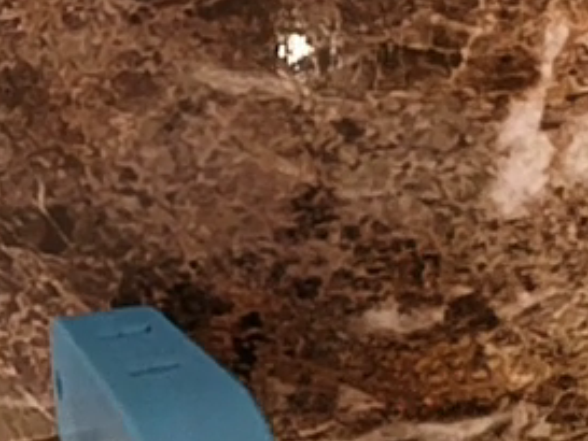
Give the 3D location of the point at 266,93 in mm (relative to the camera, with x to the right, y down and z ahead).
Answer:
(-4, -19, 108)

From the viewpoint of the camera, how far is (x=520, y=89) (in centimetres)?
9.6

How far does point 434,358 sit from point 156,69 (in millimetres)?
61

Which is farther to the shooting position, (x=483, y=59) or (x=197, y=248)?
(x=197, y=248)

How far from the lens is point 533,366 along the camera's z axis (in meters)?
0.104

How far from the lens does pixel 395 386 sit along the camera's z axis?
112mm

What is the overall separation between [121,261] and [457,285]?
0.182ft

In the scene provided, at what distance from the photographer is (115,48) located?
0.113 metres

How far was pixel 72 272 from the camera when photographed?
127mm

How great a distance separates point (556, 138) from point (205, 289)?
5.9 cm

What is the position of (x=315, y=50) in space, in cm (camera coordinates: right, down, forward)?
(0.3, -2.4, 10.4)

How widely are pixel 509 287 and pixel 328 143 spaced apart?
33 millimetres

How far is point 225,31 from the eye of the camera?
0.107 m

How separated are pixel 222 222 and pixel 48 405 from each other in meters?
0.055

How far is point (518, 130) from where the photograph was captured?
97 mm

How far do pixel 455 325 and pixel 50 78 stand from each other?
3.03 inches

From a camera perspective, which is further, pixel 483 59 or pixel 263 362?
pixel 263 362

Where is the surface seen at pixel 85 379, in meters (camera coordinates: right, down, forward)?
(-0.029, 0.023, 0.101)

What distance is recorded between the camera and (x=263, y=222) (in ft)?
0.369

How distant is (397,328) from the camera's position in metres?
0.110
